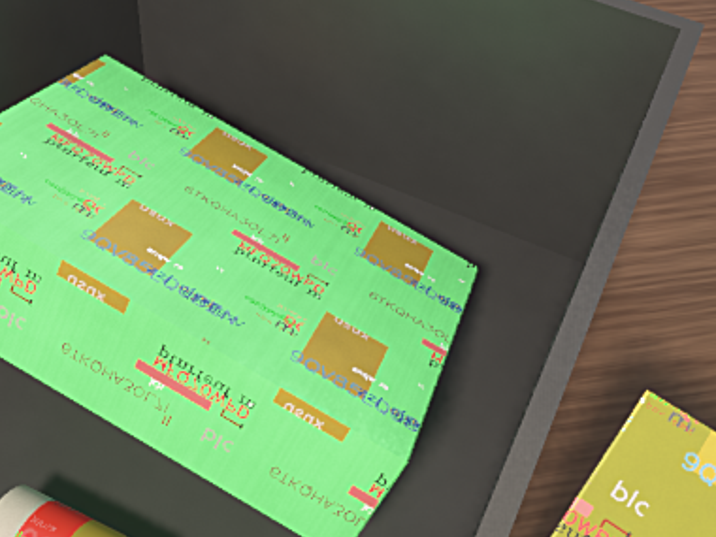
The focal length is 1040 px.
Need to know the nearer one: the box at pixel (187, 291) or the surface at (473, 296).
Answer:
box at pixel (187, 291)
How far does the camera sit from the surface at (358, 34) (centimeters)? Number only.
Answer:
53.4
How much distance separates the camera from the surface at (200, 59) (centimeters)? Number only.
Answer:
59.8
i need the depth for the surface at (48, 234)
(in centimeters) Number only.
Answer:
37.7
